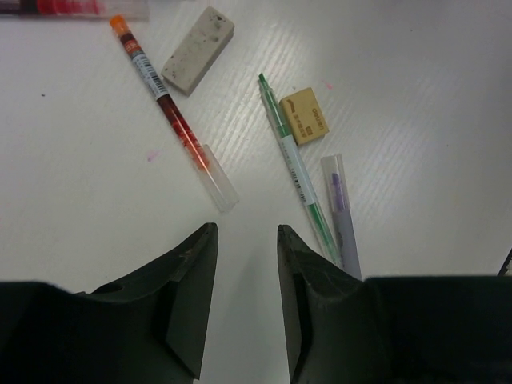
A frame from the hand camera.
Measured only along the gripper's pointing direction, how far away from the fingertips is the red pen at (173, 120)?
~3.2 inches.

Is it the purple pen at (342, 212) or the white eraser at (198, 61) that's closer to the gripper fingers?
The purple pen.

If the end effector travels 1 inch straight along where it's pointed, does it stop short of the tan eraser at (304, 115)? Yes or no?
Yes.

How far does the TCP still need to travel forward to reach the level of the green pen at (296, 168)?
~2.5 inches.

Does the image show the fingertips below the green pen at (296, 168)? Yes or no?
Yes.

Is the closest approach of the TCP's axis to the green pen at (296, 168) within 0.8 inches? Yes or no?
No.

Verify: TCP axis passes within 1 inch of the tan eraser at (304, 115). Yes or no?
No.

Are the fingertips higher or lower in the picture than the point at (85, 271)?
Higher.

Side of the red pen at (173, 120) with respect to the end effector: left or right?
Left.

